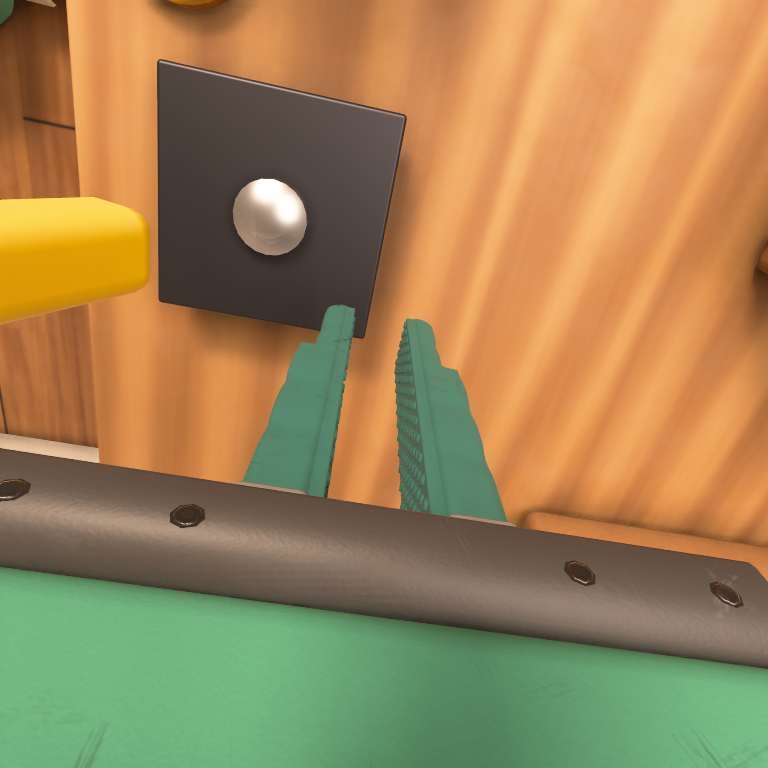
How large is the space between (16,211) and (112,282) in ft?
0.098

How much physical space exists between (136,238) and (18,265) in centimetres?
3.7

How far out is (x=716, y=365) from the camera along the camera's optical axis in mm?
344

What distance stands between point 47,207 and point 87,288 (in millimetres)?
23

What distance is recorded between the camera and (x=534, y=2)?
0.252 meters

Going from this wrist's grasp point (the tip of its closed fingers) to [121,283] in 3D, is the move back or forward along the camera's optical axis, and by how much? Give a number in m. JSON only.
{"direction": "back", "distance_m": 0.053}

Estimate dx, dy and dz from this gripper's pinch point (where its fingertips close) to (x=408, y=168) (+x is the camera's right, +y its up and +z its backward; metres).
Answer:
(0.018, 0.106, -0.079)

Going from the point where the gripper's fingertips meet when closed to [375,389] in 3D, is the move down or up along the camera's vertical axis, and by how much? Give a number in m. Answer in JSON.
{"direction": "down", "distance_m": 0.023}

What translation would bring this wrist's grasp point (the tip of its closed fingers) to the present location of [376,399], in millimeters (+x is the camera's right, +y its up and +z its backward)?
(-2, -30, -148)

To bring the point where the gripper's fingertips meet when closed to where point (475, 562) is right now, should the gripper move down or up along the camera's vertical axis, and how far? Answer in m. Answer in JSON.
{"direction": "down", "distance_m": 0.045}

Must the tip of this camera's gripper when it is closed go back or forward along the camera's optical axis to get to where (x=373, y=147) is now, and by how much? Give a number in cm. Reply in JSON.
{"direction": "forward", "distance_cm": 4.0}

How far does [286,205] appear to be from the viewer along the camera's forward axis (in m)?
0.248

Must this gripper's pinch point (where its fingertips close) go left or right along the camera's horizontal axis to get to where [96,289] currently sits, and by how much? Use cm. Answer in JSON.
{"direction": "left", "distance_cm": 8.2}

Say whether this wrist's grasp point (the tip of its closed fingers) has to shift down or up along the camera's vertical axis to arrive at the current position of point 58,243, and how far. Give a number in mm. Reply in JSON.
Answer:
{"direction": "up", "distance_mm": 19}

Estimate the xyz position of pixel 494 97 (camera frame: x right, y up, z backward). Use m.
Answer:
(0.060, 0.157, -0.271)

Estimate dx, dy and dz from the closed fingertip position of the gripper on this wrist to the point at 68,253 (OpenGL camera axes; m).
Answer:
(-0.082, 0.017, 0.073)

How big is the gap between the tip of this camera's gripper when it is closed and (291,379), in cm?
7.7

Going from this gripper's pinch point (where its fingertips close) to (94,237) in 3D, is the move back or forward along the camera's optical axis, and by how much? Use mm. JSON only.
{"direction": "back", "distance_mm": 67}

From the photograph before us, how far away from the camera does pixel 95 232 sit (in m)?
0.141

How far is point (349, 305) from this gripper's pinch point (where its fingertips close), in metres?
0.083
